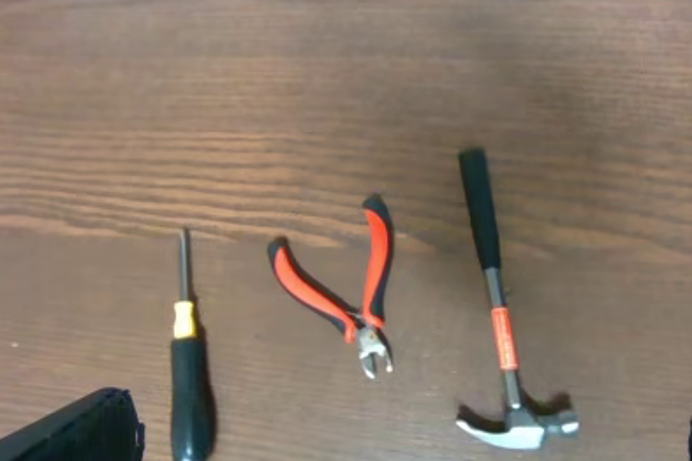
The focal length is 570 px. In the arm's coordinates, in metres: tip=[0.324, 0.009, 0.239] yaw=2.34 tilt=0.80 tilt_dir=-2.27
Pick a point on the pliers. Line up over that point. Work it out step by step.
Pliers: pixel (361, 322)
Going straight down, the gripper lands at: (460, 423)
Offset right in the picture: about -0.060 m
Offset up in the picture: about 0.058 m
Picture right, in the arm's axes = (cos(yaw), sin(yaw)) = (cos(2.34), sin(2.34)) = (-0.696, 0.718)
Picture up, in the arm's axes = (-sin(yaw), cos(yaw)) = (-0.718, -0.696)
Move = offset right * picture right + offset up * picture up = -0.060 * (-0.696, 0.718) + 0.058 * (-0.718, -0.696) = (0.000, -0.083) m
Target = tip + move = (0.324, 0.009) + (0.000, -0.083) = (0.324, -0.074) m
Length of the move = sqrt(0.000^2 + (-0.083)^2) = 0.083 m
Lined up already (within 0.02 m)? 0.083 >= 0.02, so no
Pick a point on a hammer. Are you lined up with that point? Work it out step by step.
Hammer: pixel (516, 433)
Going straight down, the gripper lands at: (460, 423)
Offset right in the picture: about 0.031 m
Offset up in the picture: about -0.005 m
Picture right, in the arm's axes = (cos(yaw), sin(yaw)) = (cos(2.34), sin(2.34)) = (-0.696, 0.718)
Picture up, in the arm's axes = (-sin(yaw), cos(yaw)) = (-0.718, -0.696)
Move = offset right * picture right + offset up * picture up = 0.031 * (-0.696, 0.718) + (-0.005) * (-0.718, -0.696) = (-0.018, 0.026) m
Target = tip + move = (0.324, 0.009) + (-0.018, 0.026) = (0.306, 0.035) m
Length of the move = sqrt((-0.018)^2 + 0.026^2) = 0.032 m
Lined up (within 0.02 m)? 0.032 >= 0.02, so no
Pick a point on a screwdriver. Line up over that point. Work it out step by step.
Screwdriver: pixel (192, 398)
Going straight down, the gripper lands at: (460, 423)
Offset right in the picture: about -0.159 m
Offset up in the picture: about 0.012 m
Picture right, in the arm's axes = (cos(yaw), sin(yaw)) = (cos(2.34), sin(2.34)) = (-0.696, 0.718)
Picture up, in the arm's axes = (-sin(yaw), cos(yaw)) = (-0.718, -0.696)
Move = offset right * picture right + offset up * picture up = -0.159 * (-0.696, 0.718) + 0.012 * (-0.718, -0.696) = (0.102, -0.123) m
Target = tip + move = (0.324, 0.009) + (0.102, -0.123) = (0.426, -0.114) m
Length of the move = sqrt(0.102^2 + (-0.123)^2) = 0.160 m
Lined up already (within 0.02 m)? 0.160 >= 0.02, so no
